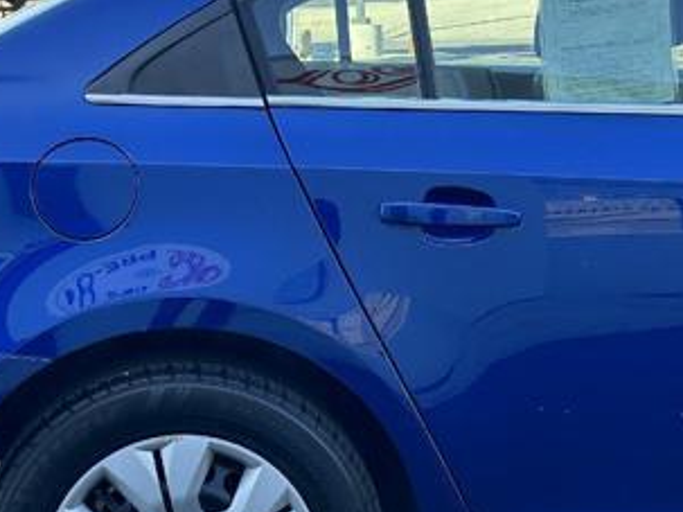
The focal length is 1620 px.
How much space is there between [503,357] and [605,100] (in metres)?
0.53

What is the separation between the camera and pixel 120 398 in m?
2.87

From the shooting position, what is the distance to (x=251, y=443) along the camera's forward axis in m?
2.90

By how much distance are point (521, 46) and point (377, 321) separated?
607 millimetres

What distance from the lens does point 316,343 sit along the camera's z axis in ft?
9.47

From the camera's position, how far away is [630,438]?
2.97 metres

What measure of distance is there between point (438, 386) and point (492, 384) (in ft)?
0.32

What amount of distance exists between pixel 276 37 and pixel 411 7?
10.1 inches

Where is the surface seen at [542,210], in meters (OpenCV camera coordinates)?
(0.36, -0.08, 2.93)

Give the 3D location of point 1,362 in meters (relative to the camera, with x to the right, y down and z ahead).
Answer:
(-0.60, 0.19, 2.85)

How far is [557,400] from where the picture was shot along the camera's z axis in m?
2.95

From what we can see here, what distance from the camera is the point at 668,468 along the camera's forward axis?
2.99 metres

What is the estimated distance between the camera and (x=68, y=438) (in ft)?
9.37

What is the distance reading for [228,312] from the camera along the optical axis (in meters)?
2.87

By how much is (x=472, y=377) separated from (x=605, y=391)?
0.24 meters

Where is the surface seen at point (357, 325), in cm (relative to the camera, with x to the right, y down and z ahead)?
(3, 12, 289)

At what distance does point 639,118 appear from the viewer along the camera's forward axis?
302cm

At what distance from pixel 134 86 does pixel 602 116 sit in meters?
0.87
